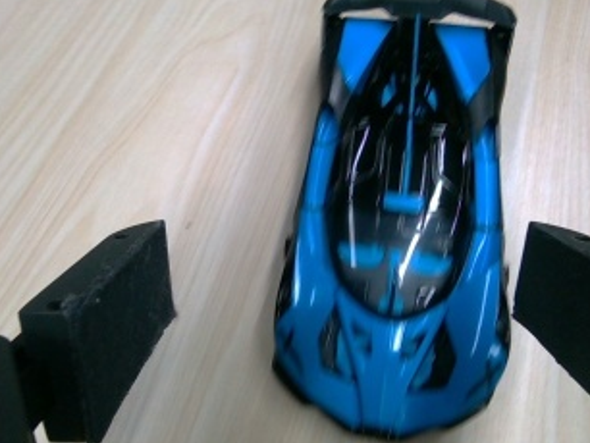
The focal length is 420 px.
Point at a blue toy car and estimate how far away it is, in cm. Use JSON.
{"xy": [392, 332], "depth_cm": 11.9}
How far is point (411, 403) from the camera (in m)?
0.116
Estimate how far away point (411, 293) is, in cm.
12.2
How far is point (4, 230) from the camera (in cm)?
16.3
